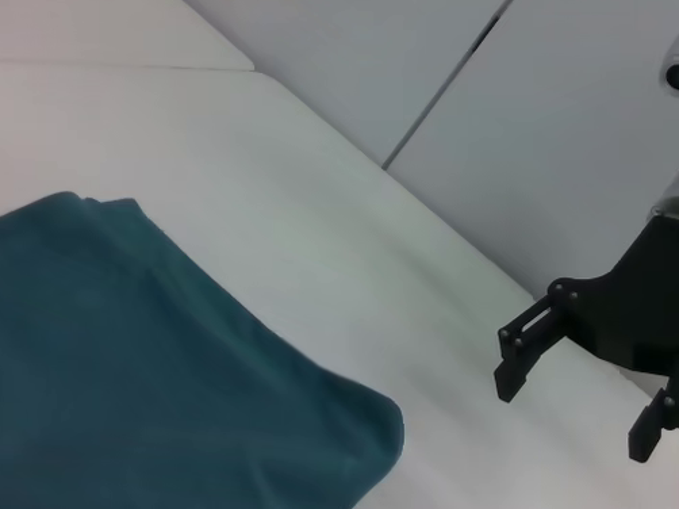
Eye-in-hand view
[INFO] estimated depth of the spot at pixel (488, 190): 86.3 cm
[INFO] camera-to-shirt @ (103, 391) distance: 37.8 cm
[INFO] range to the spot at pixel (85, 379): 37.7 cm
[INFO] true distance the spot at pixel (471, 349) to the shirt @ (103, 391): 35.2 cm
[INFO] the spot at pixel (181, 84) z distance from camera: 73.9 cm
[INFO] range to the spot at pixel (471, 349): 65.9 cm
[INFO] the spot at pixel (498, 42) camera distance: 82.7 cm
[INFO] deeper object, the spot at pixel (179, 486) vs the spot at pixel (248, 91): the spot at pixel (248, 91)
